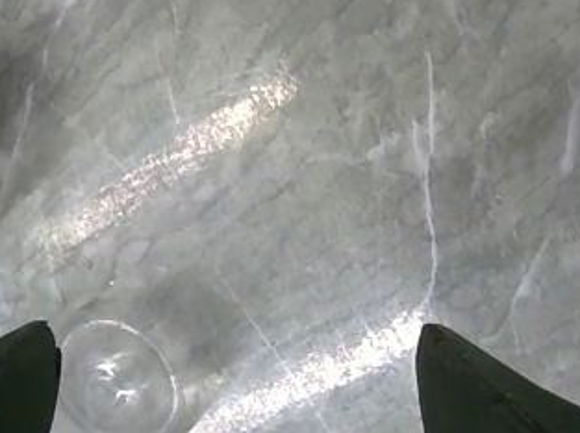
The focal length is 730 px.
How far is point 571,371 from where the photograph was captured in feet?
0.81

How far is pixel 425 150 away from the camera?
0.25 metres

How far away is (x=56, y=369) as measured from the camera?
147 mm

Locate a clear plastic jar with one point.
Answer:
(106, 387)

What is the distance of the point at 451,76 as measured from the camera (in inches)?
9.40

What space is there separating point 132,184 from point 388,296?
106 millimetres

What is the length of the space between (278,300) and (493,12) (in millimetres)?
123

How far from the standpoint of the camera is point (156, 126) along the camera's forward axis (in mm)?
271

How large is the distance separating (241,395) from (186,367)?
2.5 centimetres

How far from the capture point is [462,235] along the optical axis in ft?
0.82

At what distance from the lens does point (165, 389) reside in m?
0.29

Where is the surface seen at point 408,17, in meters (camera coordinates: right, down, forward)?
(0.038, -0.064, 0.239)

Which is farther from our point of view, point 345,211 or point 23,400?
point 345,211

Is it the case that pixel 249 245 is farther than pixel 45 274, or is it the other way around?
pixel 45 274

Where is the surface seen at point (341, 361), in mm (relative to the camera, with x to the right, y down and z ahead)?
(19, 54, 270)

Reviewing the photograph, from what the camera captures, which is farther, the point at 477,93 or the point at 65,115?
the point at 65,115

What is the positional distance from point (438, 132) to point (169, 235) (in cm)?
10.7

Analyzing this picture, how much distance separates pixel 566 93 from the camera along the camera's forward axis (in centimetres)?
23.1
